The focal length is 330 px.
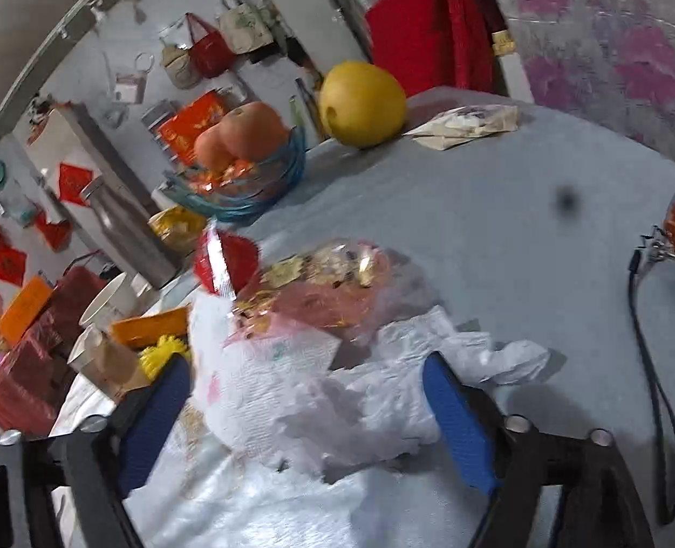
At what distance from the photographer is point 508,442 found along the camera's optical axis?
0.07 metres

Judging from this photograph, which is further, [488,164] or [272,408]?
[488,164]

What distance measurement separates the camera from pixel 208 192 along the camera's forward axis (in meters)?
0.45

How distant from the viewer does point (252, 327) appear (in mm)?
200

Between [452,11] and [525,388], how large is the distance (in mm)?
782

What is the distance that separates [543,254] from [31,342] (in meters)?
1.78

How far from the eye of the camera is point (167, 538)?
0.14 meters

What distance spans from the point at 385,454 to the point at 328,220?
0.26 m

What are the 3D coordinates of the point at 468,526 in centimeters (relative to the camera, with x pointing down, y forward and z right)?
(9.8, 9.5, 5.4)

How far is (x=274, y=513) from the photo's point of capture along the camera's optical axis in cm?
13.5

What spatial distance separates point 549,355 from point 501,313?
1.51 inches

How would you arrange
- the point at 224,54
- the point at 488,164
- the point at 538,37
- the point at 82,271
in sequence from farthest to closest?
the point at 224,54, the point at 82,271, the point at 538,37, the point at 488,164

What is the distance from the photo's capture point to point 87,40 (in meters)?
1.52

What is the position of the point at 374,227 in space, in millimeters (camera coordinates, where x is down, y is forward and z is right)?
(-42, 295, 33)

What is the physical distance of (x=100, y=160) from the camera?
1867 mm

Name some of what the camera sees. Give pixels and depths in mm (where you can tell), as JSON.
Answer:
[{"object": "red packet", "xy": [225, 259], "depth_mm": 267}, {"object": "clear candy wrapper bag", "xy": [339, 284]}, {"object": "blue fruit bowl", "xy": [247, 187], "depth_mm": 429}, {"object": "yellow pomelo", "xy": [360, 103], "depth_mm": 400}, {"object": "black strap", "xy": [652, 365]}, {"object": "crumpled white tissue", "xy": [376, 408], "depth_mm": 132}]

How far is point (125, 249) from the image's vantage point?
45.1 cm

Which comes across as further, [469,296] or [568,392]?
[469,296]
